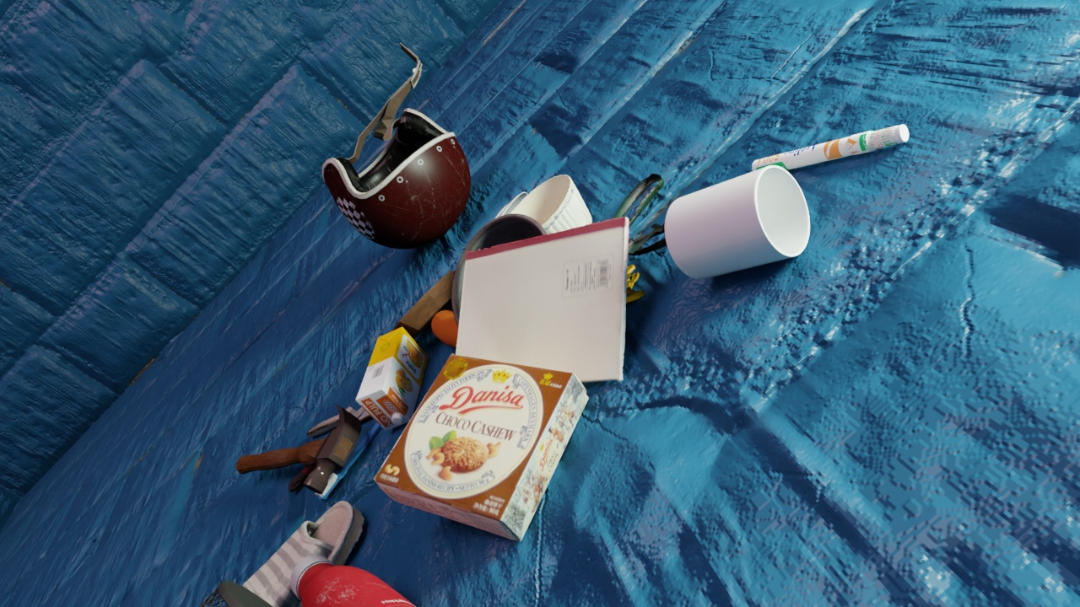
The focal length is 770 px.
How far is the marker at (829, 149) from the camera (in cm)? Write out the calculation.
Opposite edges: (751, 168), (909, 131)
True span parallel to the image plane ≈ 14.0 cm
Span in the image = √((909 - 751)² + (168 - 131)²) = 162 px
Depth = focal length × true span / span in the image = 770 × 14.0 / 162 = 66.5 cm
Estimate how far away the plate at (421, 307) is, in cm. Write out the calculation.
Opposite edges: (454, 271), (399, 327)
True span parallel to the image plane ≈ 10.5 cm
Span in the image = √((454 - 399)² + (327 - 271)²) = 78 px
Depth = focal length × true span / span in the image = 770 × 10.5 / 78 = 103.7 cm
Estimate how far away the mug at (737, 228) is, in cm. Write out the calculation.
Opposite edges: (666, 247), (807, 202)
True span parallel to the image plane ≈ 12.3 cm
Span in the image = √((807 - 666)² + (247 - 202)²) = 148 px
Depth = focal length × true span / span in the image = 770 × 12.3 / 148 = 64.0 cm
